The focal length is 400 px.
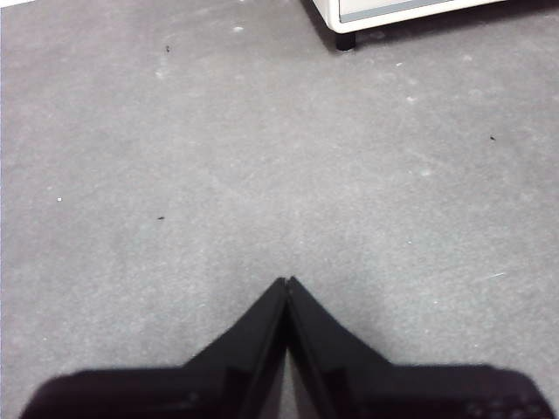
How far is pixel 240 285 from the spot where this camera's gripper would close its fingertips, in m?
0.086

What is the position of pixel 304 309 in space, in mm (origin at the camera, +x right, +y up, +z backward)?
(5, -26, -105)

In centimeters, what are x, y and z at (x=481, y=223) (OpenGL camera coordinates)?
(10.4, -0.7, -21.2)

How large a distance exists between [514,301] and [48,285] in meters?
0.239

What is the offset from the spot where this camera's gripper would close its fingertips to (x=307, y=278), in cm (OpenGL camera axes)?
(1.0, -0.6, -8.0)

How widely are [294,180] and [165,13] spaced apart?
0.343 m

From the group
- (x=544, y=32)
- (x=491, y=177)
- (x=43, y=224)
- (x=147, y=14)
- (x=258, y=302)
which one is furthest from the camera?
(x=147, y=14)

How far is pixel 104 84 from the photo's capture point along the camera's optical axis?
14.81 inches

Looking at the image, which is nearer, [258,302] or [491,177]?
[258,302]

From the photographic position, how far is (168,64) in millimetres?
388

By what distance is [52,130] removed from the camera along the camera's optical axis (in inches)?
13.05

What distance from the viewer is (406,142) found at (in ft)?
0.869

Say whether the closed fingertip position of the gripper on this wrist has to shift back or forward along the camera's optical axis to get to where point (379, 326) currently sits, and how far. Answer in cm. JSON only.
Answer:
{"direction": "forward", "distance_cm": 5.7}

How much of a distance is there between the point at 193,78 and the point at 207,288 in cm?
22.7

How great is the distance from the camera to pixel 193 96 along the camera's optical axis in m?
0.341

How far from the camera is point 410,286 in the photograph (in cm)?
19.2

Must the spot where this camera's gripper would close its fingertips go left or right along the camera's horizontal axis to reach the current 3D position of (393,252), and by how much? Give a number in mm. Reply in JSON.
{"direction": "right", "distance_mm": 55}

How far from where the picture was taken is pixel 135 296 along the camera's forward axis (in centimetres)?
21.0

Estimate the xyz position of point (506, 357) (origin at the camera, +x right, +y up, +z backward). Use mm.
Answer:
(91, -61, -164)

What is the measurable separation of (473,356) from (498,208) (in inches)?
3.50

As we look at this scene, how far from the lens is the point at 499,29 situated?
1.147 feet

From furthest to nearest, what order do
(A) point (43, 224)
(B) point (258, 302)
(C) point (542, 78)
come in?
(C) point (542, 78), (A) point (43, 224), (B) point (258, 302)

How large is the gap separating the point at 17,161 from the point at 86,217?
0.104 meters

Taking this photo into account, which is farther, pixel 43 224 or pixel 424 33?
pixel 424 33

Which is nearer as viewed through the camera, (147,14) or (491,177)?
(491,177)

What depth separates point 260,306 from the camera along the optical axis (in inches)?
4.21

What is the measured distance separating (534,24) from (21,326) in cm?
44.2
